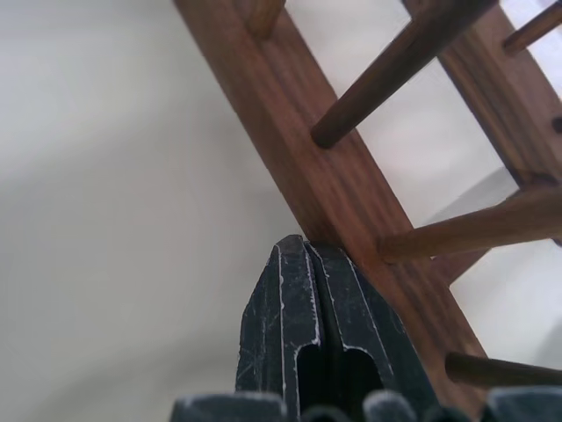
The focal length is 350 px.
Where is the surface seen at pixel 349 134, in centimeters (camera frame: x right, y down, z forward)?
(2.2, -2.3, 10.3)

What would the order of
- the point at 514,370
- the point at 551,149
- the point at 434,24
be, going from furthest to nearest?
the point at 551,149, the point at 514,370, the point at 434,24

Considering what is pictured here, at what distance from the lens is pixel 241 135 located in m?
0.117

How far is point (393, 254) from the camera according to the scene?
0.303 feet

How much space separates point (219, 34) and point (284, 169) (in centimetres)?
4.5

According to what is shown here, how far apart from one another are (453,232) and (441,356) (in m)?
0.047

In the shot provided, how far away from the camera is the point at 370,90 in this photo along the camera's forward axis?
0.246ft

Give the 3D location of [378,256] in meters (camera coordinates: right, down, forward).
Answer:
(0.029, 0.013, 0.096)

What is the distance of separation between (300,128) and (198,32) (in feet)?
0.167

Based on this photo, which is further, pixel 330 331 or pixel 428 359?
pixel 428 359

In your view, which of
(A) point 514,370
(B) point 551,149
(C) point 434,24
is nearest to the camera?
(C) point 434,24

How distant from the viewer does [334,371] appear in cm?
6.2

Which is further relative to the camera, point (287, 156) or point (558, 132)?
point (558, 132)

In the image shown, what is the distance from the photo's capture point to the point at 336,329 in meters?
0.061

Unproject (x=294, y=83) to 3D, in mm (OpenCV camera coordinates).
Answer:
(5, -37, 101)

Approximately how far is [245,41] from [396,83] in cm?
5.2

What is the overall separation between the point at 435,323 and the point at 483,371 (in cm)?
1.6

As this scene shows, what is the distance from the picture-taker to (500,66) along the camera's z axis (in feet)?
0.477

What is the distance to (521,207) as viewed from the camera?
0.212 ft

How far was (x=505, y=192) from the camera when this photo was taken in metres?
0.159

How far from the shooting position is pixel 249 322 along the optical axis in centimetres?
6.7

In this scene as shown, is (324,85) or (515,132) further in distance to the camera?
(515,132)

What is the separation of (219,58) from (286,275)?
7.4cm
